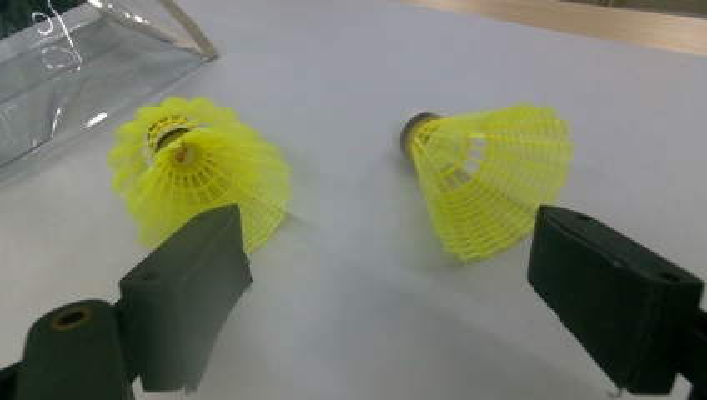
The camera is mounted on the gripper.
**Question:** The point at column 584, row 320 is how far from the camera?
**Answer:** 7.7 cm from the camera.

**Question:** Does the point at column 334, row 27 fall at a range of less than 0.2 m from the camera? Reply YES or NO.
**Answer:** NO

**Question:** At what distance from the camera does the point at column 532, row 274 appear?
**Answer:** 9.2 cm or so.

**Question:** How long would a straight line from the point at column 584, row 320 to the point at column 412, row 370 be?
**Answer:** It comes to 6.9 cm.

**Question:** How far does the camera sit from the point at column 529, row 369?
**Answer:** It's 12.4 cm away.

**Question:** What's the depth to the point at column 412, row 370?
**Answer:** Estimated at 12.9 cm.

